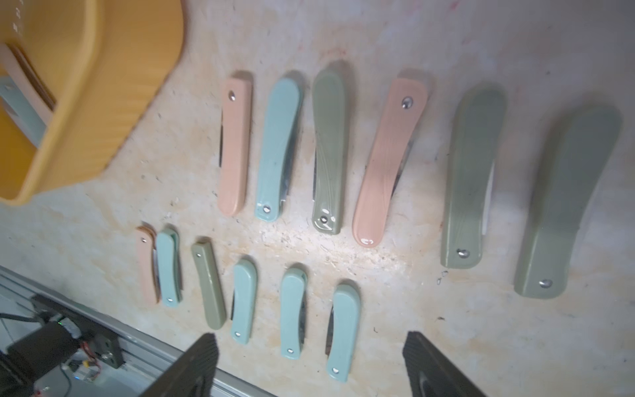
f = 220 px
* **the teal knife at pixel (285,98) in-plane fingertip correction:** 2.0 centimeters to the left; 8.4 centimeters up
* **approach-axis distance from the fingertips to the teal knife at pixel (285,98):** 9.8 centimeters
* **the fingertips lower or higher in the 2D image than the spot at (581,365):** higher
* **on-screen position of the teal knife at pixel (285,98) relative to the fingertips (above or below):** above
